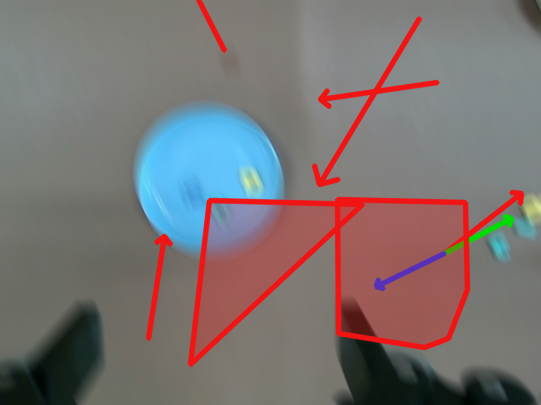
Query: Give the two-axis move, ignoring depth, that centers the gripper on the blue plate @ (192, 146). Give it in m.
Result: left by 0.066 m, up by 0.047 m
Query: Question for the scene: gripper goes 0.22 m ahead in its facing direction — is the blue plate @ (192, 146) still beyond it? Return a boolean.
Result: true
